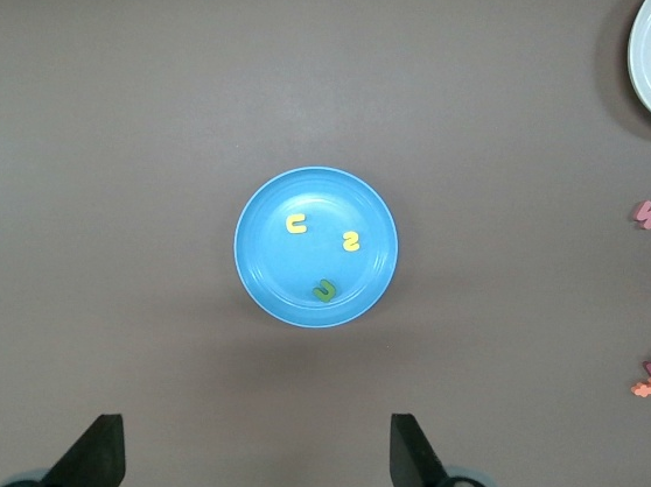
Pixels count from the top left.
> Determine whether the blue plate is narrower than 0.09 m.
no
> Let me know the depth of the blue plate. I need it in m. Number only.
0.565
